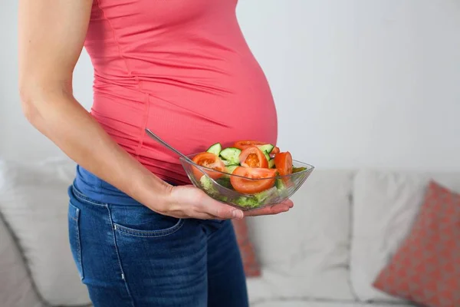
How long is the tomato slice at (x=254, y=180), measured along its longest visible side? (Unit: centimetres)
7 centimeters
